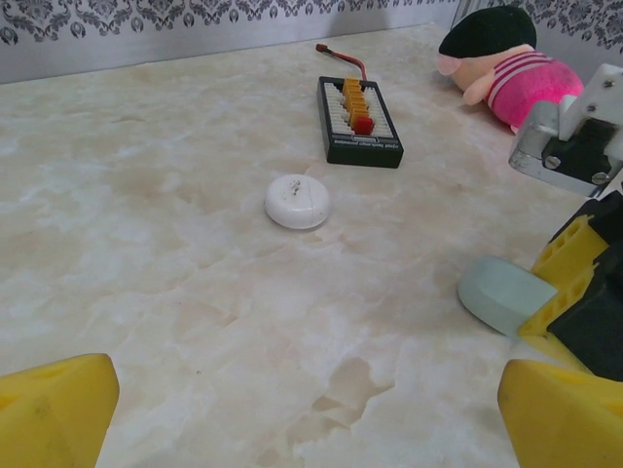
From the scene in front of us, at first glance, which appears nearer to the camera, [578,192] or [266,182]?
[578,192]

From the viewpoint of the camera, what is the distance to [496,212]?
323 mm

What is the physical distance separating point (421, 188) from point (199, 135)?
8.15 inches

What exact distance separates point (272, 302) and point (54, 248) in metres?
0.145

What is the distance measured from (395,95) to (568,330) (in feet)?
1.172

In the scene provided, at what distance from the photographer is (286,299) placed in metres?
0.236

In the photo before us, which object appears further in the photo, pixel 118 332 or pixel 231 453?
pixel 118 332

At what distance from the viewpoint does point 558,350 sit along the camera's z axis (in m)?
0.189

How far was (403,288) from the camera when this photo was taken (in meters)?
0.253

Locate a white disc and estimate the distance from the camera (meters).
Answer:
(297, 202), 0.271 meters

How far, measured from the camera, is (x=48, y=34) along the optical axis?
0.375m

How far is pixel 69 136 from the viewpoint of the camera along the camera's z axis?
32.8 centimetres

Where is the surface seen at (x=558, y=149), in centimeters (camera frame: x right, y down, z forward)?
(10.6, -3.7, 15.9)

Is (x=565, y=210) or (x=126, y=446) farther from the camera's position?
(x=565, y=210)

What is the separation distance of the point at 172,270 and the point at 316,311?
0.094 m

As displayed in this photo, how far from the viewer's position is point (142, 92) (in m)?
0.396

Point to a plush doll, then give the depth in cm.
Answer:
[511,58], 42.1 cm

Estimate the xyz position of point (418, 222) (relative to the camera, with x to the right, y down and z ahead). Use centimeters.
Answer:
(8.9, -1.1, 30.1)

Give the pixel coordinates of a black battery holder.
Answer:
(359, 121)

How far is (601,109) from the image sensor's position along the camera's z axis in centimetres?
15.1
